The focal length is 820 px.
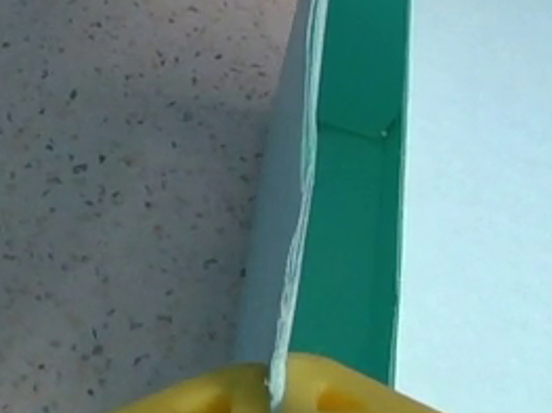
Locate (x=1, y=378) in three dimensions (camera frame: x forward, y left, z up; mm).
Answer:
(230, 76, -47)

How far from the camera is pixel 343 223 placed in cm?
24.7

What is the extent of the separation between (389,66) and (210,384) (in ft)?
0.522

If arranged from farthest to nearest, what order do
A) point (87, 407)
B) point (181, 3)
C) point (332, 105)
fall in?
point (181, 3), point (332, 105), point (87, 407)

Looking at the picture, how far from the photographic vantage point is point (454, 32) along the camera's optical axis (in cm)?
16.0

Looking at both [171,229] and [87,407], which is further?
[171,229]

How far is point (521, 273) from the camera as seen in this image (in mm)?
136

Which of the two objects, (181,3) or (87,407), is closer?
(87,407)

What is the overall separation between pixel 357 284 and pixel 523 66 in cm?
9.6

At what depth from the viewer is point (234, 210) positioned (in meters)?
0.263

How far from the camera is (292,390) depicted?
8.4 centimetres

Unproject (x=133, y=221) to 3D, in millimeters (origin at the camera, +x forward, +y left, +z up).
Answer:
(256, 44, -4)

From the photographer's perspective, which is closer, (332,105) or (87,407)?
(87,407)

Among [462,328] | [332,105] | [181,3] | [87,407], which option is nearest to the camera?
[462,328]

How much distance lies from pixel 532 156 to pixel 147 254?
0.136m

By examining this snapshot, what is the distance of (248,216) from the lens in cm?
26.3

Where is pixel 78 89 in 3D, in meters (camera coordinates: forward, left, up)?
(0.274, 0.067, 0.040)

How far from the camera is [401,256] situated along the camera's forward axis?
5.17 inches

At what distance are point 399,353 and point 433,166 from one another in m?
0.035

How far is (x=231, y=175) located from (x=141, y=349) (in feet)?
0.207

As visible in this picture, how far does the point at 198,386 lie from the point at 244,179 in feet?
0.609

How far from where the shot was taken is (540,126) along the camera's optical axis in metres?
0.153

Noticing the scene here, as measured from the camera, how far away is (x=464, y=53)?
0.516 ft
